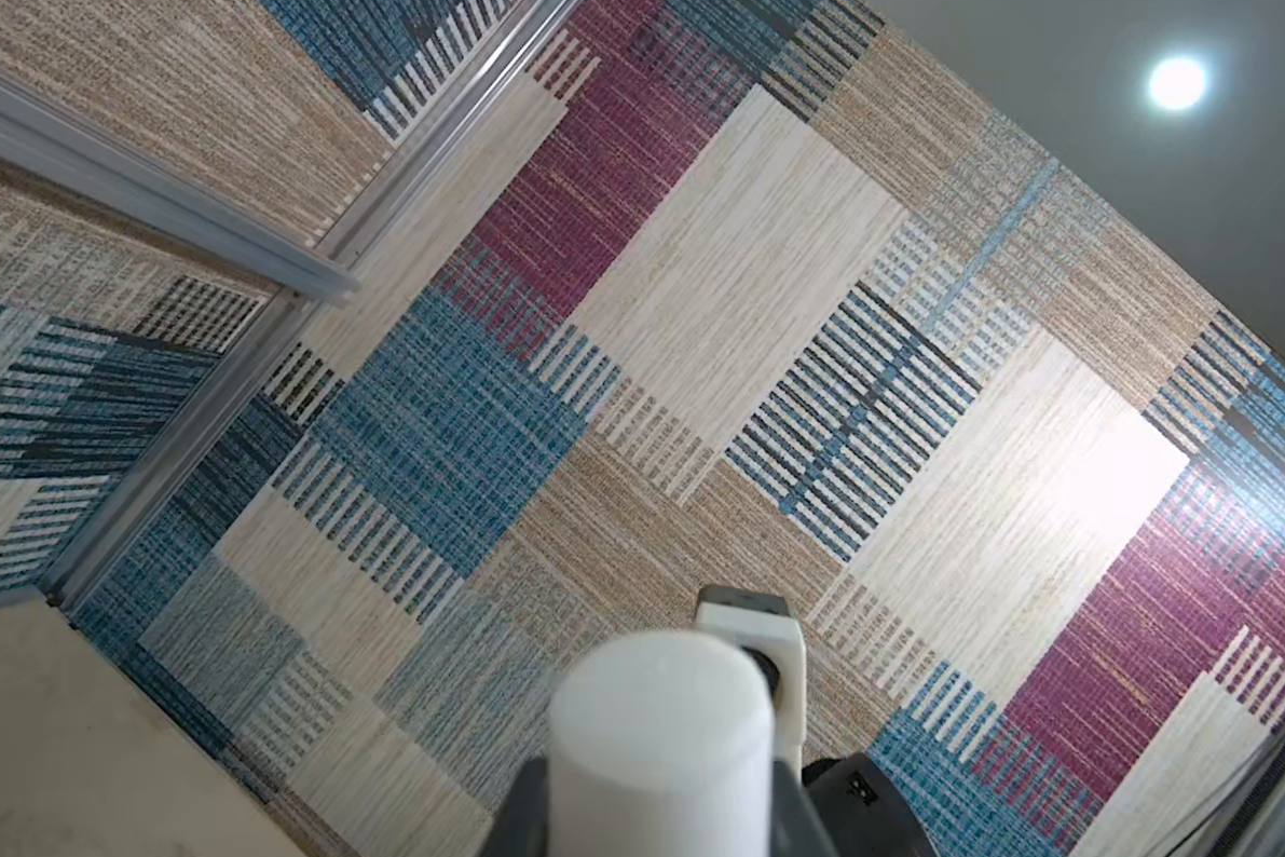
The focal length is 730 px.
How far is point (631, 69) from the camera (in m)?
0.750
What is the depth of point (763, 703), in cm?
7.3
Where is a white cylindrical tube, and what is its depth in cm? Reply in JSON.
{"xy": [659, 715], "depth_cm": 7.0}
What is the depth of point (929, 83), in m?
0.739
